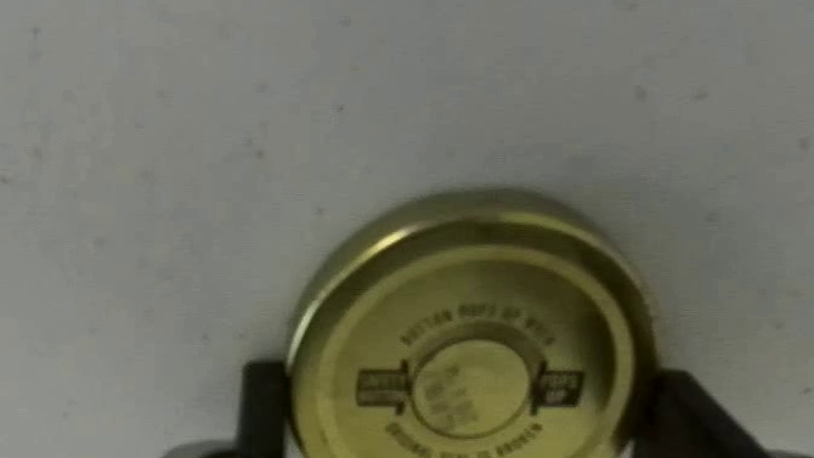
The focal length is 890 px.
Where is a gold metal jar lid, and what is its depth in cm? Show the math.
Position in the image: (474, 337)
Edge pixels: (291, 375), (654, 345)
Apparent size = sqrt((654 - 291)^2 + (375 - 345)^2) = 364 px
Physical size ≈ 6.4 cm
Distance = focal length * physical size / apparent size = 890 * 6.4 / 364 = 15.6 cm
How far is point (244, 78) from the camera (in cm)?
13.9
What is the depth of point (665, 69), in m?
0.141
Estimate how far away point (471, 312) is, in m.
0.152
